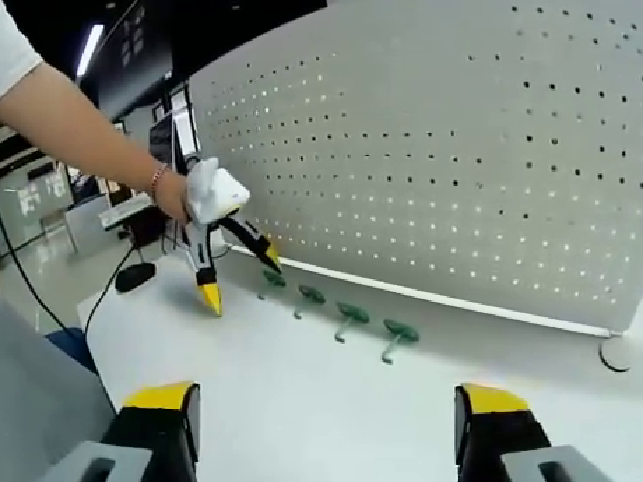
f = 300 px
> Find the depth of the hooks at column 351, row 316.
348 mm.
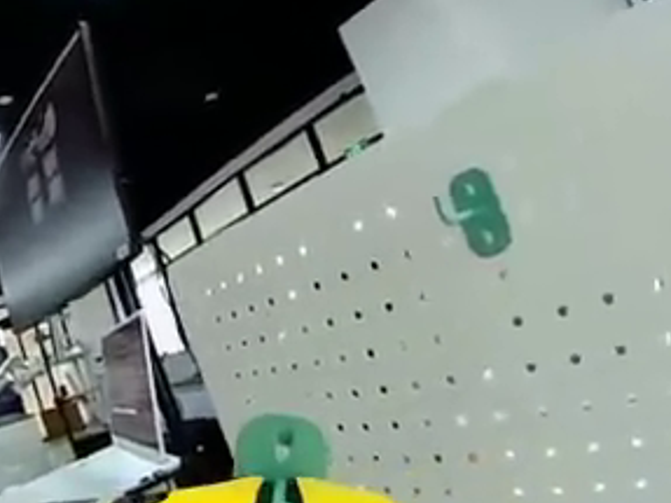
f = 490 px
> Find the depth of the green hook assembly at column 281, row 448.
120 mm.
